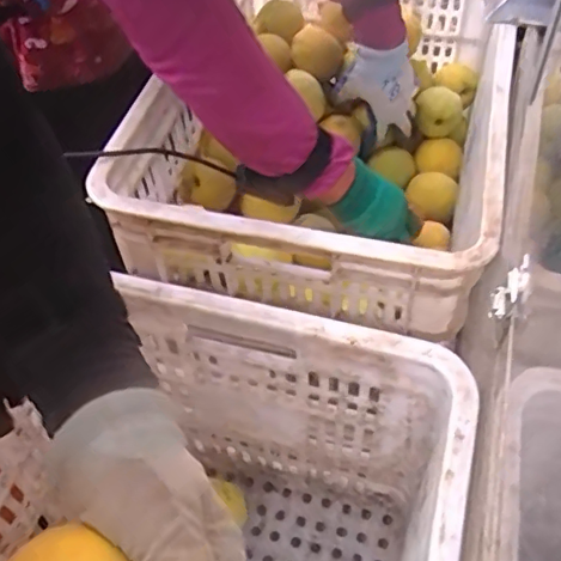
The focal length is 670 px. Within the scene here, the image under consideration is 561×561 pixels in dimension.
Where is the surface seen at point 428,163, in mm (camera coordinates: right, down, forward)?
(200, -158, 896)

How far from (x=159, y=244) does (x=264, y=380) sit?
15.9cm

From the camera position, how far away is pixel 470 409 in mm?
449

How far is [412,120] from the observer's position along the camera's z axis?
33.87 inches

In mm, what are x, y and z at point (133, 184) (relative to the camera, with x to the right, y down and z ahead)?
(-144, -94, 655)

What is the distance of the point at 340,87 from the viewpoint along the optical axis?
844 mm

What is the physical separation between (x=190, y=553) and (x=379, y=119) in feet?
2.192

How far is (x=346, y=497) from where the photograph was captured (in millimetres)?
683

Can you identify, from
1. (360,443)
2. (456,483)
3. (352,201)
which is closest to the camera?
(456,483)

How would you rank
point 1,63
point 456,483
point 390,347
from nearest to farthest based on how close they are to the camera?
point 1,63 < point 456,483 < point 390,347

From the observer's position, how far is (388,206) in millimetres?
722

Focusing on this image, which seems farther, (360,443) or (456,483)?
(360,443)

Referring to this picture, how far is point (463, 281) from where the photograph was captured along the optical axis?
560 mm

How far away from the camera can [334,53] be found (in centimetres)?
87.0

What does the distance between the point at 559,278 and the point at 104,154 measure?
39.7 cm

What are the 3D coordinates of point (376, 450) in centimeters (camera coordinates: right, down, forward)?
(8.6, 15.2, 60.8)

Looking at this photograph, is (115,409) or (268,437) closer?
(115,409)

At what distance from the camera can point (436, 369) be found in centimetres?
47.3

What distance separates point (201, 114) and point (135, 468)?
389 mm

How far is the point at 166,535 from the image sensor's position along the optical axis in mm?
279

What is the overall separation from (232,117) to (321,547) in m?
0.419

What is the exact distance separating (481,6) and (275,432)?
598mm

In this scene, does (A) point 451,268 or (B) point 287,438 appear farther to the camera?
(B) point 287,438
